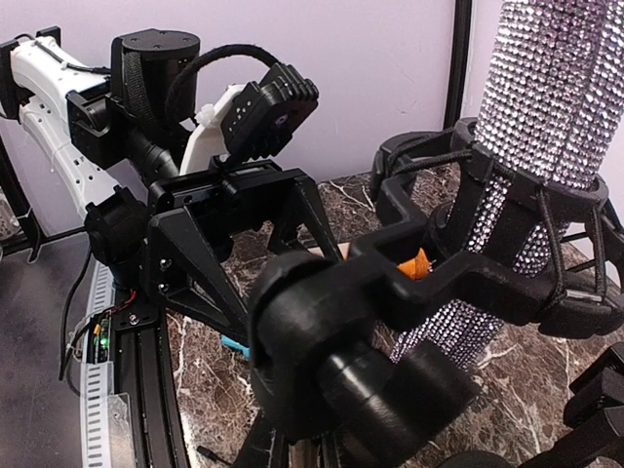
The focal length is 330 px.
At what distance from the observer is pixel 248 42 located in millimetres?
527

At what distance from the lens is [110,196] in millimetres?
380

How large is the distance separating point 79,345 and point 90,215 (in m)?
0.184

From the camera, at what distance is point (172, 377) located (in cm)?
35.1

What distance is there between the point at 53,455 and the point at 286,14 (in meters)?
0.752

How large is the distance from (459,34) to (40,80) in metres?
0.815

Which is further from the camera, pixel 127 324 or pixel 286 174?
pixel 127 324

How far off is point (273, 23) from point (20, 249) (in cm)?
69.5

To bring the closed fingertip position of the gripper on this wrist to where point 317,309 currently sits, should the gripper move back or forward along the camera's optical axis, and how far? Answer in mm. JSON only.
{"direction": "back", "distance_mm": 47}

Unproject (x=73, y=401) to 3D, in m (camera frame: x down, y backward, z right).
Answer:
(0.205, -0.310, -0.283)

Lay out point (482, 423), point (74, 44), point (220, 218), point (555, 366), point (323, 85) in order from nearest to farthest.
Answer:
point (220, 218) → point (482, 423) → point (555, 366) → point (74, 44) → point (323, 85)

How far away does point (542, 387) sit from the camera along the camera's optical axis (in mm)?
305

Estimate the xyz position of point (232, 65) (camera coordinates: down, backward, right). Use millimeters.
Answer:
(-304, -542, -127)

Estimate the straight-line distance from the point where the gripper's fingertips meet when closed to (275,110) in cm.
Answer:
12.6

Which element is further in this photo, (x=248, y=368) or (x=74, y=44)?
(x=74, y=44)

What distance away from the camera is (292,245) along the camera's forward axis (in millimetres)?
256

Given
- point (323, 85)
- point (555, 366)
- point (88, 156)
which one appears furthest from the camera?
point (323, 85)

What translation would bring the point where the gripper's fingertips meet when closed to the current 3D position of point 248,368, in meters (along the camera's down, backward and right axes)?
(0.104, -0.273, -0.065)

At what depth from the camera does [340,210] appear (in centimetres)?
61.2

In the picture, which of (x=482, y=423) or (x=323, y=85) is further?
(x=323, y=85)

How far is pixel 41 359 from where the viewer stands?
350mm

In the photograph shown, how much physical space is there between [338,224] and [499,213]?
0.495 m

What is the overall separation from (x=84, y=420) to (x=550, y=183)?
0.453 meters

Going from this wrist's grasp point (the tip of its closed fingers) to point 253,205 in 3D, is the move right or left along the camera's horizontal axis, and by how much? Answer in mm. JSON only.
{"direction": "left", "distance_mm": 34}

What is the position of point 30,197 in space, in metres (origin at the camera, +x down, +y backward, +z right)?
(-0.076, -0.523, -0.556)

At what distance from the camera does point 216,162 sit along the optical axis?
0.669 ft

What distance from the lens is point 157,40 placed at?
0.616 ft
